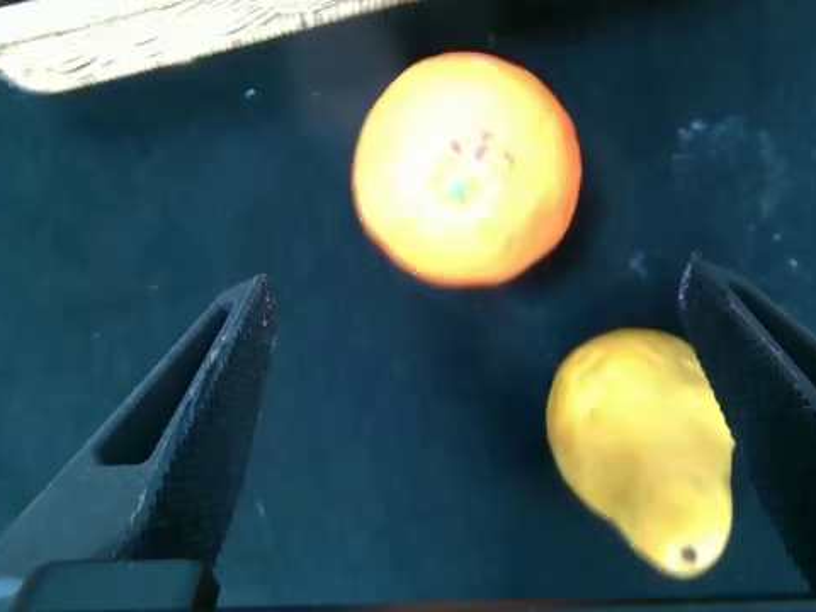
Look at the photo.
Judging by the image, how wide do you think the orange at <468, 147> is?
67 mm

